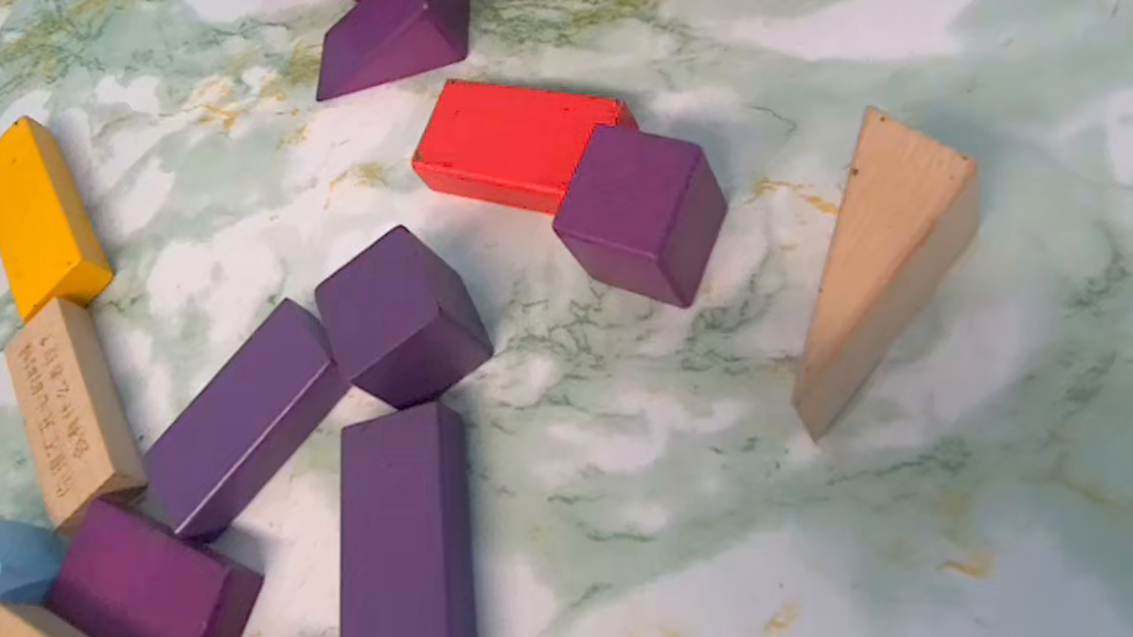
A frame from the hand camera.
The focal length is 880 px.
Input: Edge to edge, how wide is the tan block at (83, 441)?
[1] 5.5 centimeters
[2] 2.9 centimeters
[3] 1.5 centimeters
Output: 2
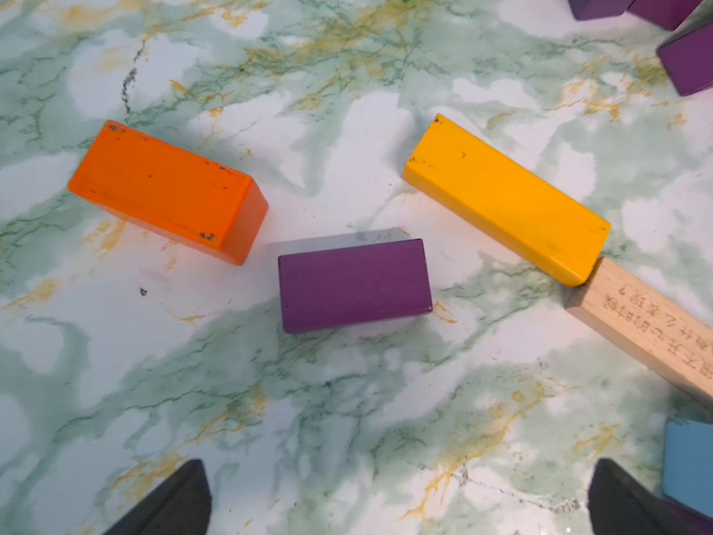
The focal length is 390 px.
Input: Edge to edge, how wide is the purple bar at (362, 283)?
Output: 2.9 centimeters
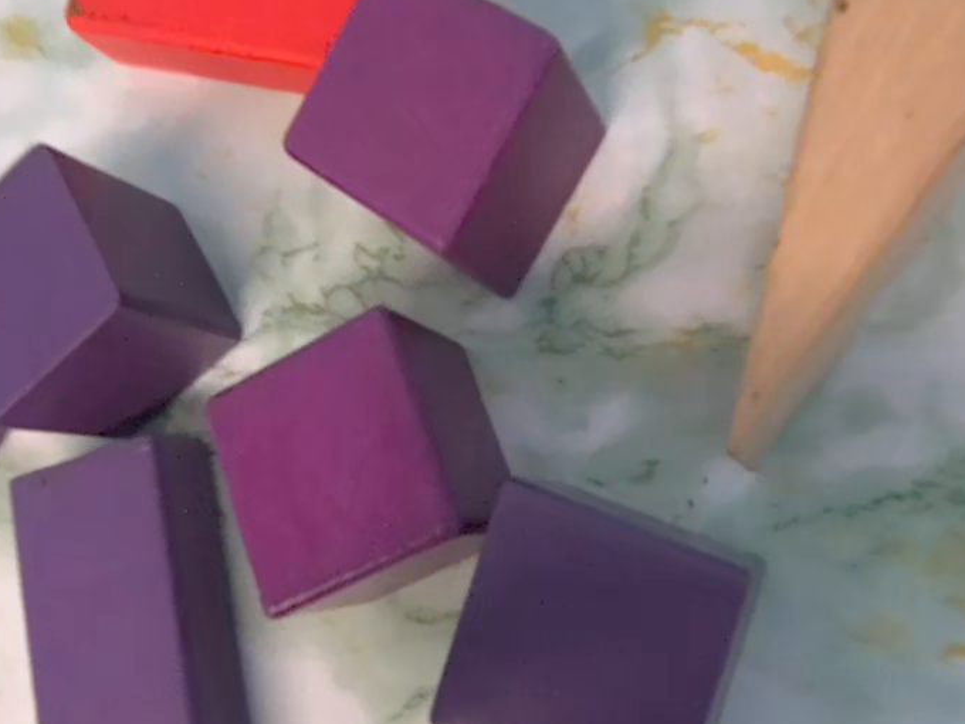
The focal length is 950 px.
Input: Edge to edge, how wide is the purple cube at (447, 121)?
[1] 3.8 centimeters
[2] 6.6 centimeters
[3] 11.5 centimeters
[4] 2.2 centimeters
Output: 1
